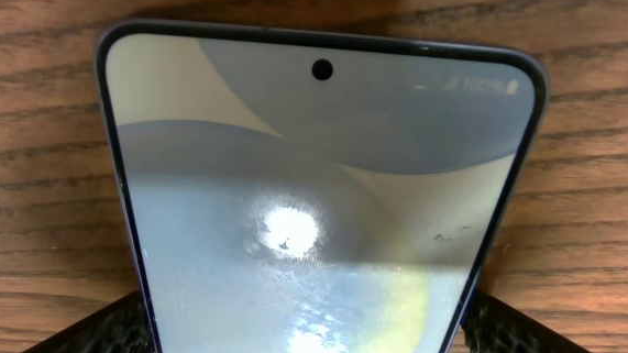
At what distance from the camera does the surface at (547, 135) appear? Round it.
7 centimetres
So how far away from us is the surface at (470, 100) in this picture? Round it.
7 centimetres
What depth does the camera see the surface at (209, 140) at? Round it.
7 centimetres
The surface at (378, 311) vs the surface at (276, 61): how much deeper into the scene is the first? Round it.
3 centimetres
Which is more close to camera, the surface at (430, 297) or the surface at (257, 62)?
The surface at (257, 62)
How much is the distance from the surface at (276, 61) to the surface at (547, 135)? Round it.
5 centimetres
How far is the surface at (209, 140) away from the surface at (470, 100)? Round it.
5 centimetres
